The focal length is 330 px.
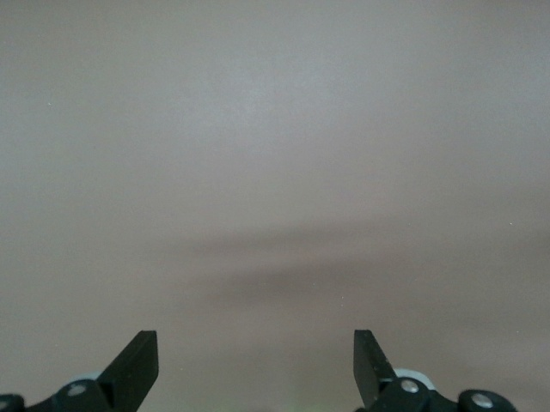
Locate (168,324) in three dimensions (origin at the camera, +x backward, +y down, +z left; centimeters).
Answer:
(-63.4, 21.9, 21.0)

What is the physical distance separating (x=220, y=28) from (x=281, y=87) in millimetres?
136

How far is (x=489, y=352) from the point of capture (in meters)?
0.657

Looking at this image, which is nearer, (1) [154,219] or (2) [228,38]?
(2) [228,38]

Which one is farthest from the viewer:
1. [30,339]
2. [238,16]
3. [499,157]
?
[30,339]

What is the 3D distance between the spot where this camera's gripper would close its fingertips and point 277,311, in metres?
0.487

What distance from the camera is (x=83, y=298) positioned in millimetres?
621

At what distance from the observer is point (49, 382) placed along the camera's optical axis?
0.651 m

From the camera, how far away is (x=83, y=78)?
1.810 feet

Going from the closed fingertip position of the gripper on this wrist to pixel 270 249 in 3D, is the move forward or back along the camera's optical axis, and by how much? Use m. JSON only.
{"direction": "forward", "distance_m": 0.447}

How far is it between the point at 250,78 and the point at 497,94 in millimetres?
425

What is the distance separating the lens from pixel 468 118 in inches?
22.67

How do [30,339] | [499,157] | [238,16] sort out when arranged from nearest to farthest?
[238,16] < [499,157] < [30,339]

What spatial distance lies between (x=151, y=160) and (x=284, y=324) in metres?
0.391

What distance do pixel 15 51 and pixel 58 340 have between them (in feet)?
1.703

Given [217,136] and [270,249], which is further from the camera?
[270,249]

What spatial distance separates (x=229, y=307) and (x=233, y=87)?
399mm

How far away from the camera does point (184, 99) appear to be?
0.561 metres

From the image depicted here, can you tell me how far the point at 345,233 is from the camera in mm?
609

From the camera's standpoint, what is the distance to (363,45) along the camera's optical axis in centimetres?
55.1

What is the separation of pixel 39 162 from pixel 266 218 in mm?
408

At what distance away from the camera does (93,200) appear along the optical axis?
58.9 centimetres

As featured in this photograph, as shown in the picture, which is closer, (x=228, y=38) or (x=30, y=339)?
(x=228, y=38)

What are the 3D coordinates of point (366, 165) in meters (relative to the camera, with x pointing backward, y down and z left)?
(-0.587, -0.079, -0.157)

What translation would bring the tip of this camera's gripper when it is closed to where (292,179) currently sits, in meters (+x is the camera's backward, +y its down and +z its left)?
(-0.425, -0.115, -0.037)

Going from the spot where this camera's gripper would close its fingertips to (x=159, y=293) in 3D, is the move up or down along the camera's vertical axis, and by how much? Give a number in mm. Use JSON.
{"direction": "down", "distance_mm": 96}

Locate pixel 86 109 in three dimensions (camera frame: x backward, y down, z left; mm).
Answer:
(-561, -171, 325)
